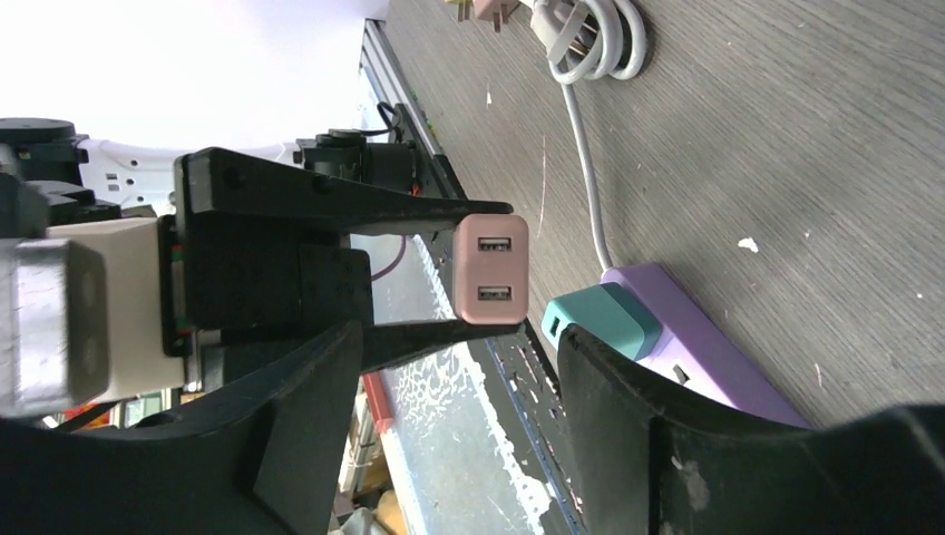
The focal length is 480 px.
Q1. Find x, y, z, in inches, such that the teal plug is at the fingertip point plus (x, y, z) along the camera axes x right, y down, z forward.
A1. (2.8, 0.0, 3.8)

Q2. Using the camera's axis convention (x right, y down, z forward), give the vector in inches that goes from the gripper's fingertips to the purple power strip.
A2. (4.5, 0.9, 3.2)

